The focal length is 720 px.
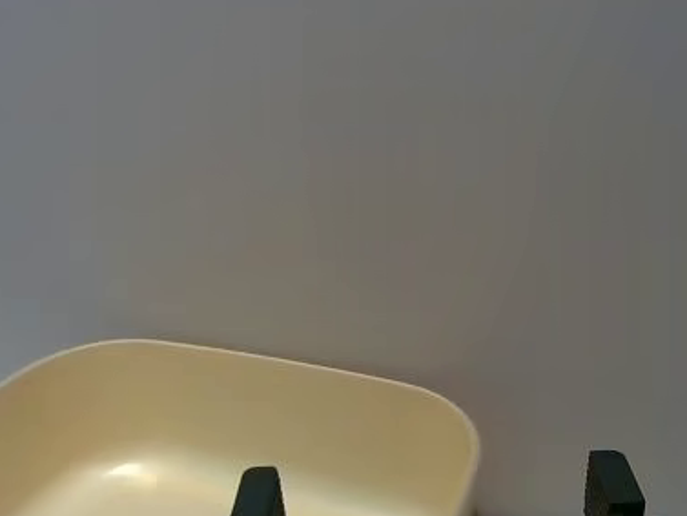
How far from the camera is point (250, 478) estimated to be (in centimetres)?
17.0

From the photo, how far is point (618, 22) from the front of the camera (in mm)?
246

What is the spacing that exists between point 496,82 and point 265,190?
0.388ft

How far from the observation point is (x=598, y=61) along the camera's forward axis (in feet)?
0.830

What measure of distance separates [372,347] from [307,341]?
1.43 inches

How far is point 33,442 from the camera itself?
1.281 feet

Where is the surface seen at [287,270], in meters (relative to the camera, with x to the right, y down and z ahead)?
(-0.027, 0.007, 0.351)

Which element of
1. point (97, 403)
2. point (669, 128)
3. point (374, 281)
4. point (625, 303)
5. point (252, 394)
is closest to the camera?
point (669, 128)

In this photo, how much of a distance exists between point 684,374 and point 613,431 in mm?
45

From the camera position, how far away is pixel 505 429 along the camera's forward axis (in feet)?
1.105

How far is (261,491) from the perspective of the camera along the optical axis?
0.546ft

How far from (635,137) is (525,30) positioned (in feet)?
0.182

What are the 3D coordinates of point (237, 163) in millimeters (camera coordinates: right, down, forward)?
(-47, -42, 336)

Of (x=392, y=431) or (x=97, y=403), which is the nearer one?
(x=392, y=431)

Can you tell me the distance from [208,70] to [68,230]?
0.135 metres

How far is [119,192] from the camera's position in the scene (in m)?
0.373

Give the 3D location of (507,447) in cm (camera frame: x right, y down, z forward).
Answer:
(8.1, 9.3, 34.1)

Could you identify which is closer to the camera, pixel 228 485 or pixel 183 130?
pixel 183 130

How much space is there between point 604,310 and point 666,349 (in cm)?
3.0

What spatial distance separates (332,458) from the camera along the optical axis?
0.375m

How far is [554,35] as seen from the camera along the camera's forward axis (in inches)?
10.09

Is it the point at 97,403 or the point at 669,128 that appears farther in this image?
the point at 97,403

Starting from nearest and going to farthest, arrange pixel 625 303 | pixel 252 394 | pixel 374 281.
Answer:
pixel 625 303, pixel 374 281, pixel 252 394
